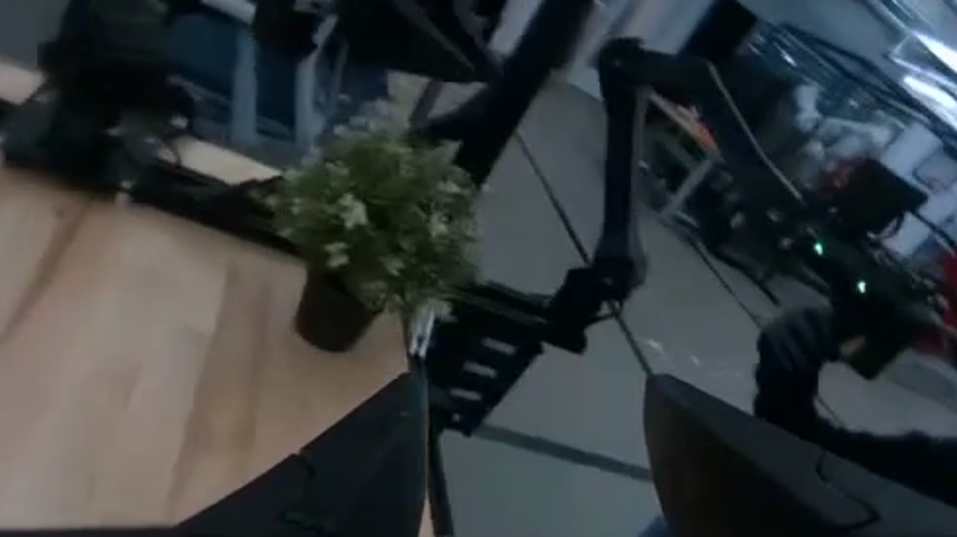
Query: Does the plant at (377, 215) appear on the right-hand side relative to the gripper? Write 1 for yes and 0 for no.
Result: 0
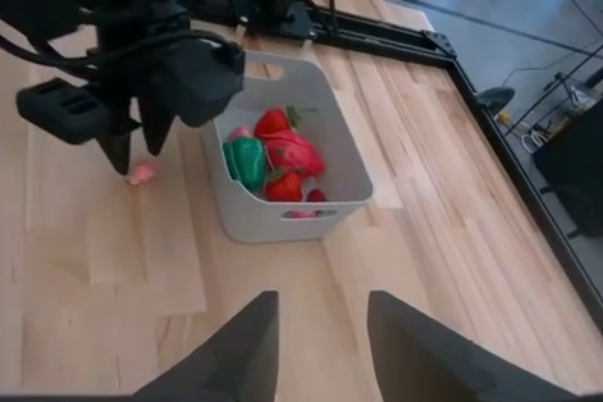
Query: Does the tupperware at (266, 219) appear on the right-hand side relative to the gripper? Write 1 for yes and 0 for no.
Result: 0
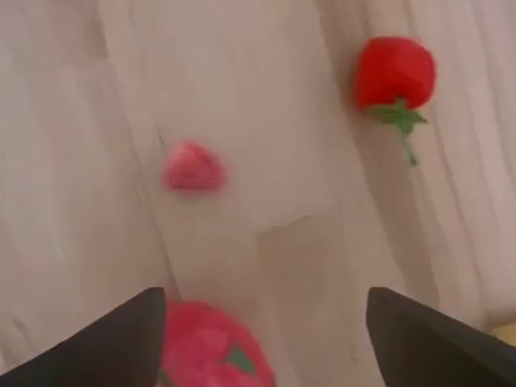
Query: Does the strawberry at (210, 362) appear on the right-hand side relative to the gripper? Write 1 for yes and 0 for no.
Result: 0
